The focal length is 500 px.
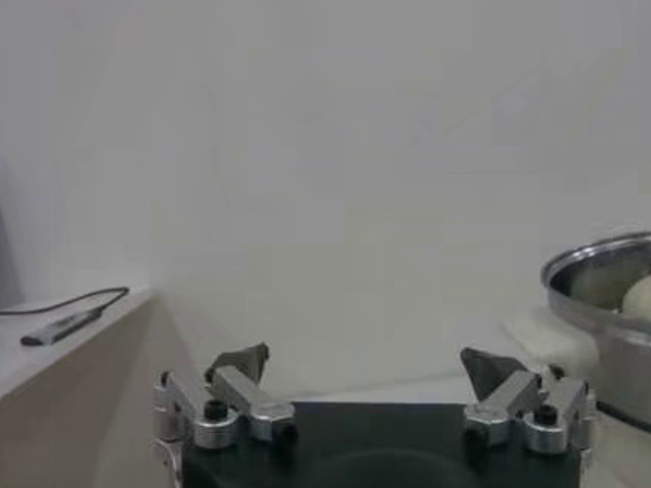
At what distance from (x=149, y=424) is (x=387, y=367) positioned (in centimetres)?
38.3

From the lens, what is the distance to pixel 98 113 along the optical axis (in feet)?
2.393

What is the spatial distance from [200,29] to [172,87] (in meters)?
0.089

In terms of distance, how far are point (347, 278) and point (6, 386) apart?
16.68 inches

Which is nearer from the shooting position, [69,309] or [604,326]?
[604,326]

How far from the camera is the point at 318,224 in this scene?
28.38 inches

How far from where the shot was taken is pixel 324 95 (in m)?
0.692

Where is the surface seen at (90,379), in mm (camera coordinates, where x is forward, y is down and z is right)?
(793, 209, -364)

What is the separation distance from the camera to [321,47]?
2.241 ft

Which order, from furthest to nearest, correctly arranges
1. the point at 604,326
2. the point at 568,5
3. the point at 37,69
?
1. the point at 37,69
2. the point at 568,5
3. the point at 604,326

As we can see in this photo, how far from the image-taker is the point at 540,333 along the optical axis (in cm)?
35.9

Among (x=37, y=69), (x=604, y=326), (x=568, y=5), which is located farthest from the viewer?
(x=37, y=69)

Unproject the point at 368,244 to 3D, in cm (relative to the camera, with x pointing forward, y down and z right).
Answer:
(71.8, 0.0, 6.3)

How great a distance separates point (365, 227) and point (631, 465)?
45.2cm

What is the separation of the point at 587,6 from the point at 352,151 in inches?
14.45

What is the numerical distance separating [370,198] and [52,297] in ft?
1.655

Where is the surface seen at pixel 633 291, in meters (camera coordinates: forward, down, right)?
(0.448, 0.043, 0.284)

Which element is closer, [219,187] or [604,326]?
[604,326]

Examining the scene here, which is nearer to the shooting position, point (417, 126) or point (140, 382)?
point (417, 126)

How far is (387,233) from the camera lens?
2.341 ft

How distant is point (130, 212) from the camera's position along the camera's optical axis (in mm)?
745

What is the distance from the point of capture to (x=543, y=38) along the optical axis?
65.1 centimetres

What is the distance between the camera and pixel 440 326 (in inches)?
28.64
